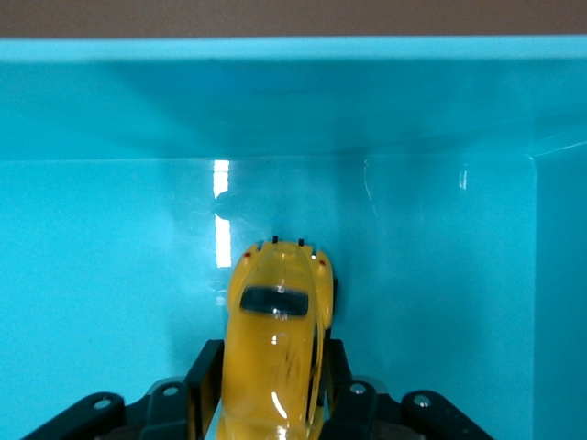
* **yellow beetle car pixel:** (276,344)
* **camera-to-surface at (428,335) distance:** 177 millimeters
* **distance between the surface at (437,153) and the surface at (23,361):** 226 millimeters
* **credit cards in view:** no
